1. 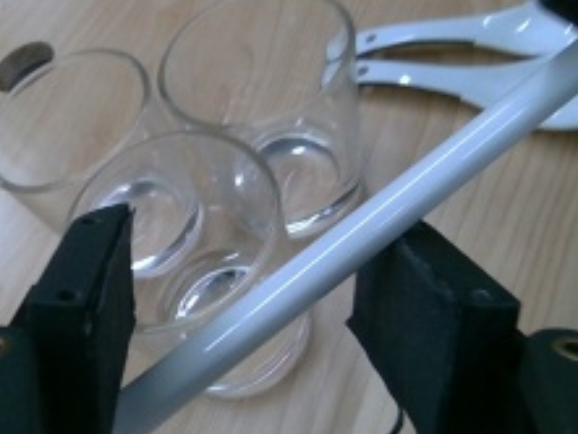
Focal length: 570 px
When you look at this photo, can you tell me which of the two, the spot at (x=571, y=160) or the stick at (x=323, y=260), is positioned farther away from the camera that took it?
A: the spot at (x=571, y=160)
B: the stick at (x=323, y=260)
A
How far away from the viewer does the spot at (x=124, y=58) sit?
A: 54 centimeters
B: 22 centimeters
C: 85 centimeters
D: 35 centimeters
B
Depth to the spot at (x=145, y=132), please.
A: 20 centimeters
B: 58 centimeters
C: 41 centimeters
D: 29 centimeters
A
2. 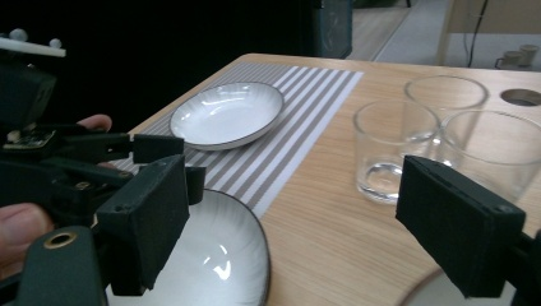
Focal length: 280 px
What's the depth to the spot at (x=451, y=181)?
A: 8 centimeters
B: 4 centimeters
A
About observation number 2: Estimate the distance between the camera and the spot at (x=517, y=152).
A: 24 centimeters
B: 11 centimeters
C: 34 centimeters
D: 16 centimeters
A
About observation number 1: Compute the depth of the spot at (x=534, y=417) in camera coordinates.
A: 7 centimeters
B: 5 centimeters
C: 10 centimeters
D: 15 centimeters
A
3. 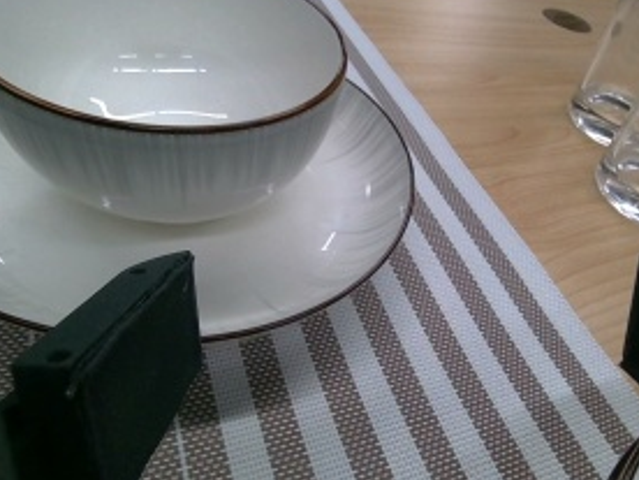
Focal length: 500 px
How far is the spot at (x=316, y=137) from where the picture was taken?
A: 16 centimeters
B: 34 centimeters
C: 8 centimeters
A
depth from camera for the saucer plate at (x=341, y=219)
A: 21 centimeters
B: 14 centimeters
A
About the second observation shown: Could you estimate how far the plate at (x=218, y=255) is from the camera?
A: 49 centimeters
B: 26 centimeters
B
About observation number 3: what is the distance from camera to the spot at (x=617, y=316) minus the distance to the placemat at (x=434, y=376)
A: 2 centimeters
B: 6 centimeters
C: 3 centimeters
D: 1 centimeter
C
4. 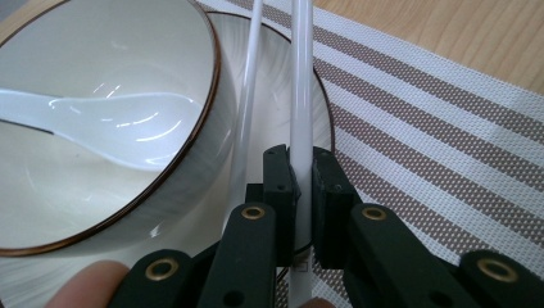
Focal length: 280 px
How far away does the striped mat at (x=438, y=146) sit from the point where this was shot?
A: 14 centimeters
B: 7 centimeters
A
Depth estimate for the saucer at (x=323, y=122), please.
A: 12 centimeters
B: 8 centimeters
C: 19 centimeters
A
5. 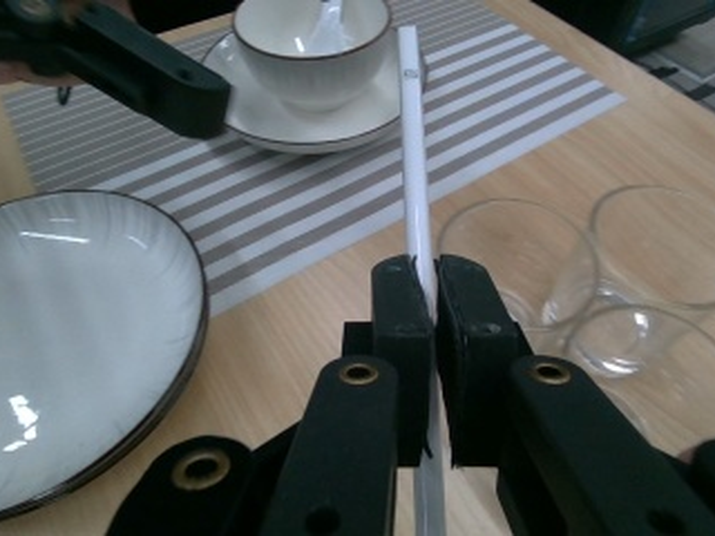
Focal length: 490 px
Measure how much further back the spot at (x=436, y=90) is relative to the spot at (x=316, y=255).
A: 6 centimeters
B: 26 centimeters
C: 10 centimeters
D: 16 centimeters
C
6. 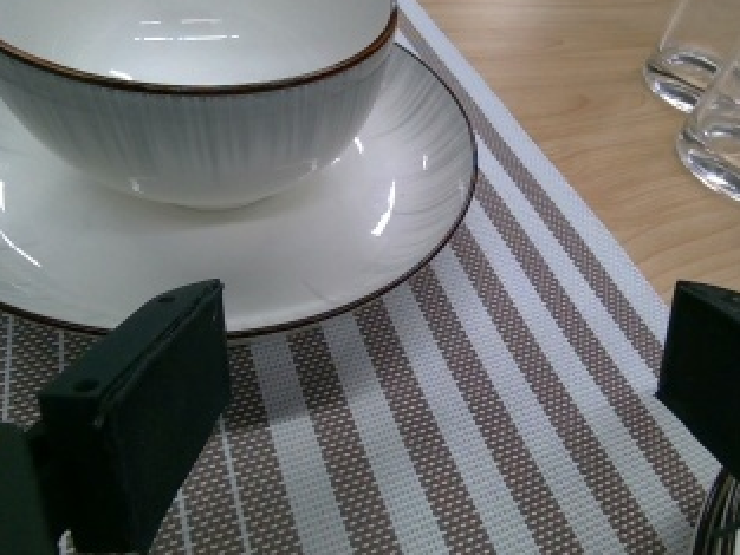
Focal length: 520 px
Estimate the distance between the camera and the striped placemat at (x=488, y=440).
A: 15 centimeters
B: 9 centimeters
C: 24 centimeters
A
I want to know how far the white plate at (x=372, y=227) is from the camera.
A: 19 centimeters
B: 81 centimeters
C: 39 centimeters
A
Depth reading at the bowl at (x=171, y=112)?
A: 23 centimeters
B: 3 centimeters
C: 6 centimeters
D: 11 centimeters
D
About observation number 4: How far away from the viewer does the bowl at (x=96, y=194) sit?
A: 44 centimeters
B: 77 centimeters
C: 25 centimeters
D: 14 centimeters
D
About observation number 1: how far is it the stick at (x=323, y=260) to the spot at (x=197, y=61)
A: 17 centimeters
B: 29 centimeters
A
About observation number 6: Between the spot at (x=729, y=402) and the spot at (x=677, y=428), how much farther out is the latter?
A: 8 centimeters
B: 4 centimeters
A
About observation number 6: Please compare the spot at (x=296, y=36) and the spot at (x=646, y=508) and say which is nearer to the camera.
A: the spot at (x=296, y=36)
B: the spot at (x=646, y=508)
B
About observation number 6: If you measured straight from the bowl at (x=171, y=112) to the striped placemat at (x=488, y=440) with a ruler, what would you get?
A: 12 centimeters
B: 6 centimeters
A
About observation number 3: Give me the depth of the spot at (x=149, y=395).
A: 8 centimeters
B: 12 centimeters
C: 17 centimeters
A
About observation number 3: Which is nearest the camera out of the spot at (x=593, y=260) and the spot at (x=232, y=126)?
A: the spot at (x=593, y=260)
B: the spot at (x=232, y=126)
B
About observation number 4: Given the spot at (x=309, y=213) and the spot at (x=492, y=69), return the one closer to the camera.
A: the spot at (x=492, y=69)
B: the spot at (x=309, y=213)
B
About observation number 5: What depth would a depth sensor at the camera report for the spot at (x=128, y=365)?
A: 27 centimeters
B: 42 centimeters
A
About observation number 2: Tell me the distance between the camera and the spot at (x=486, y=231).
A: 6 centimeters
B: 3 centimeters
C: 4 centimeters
A
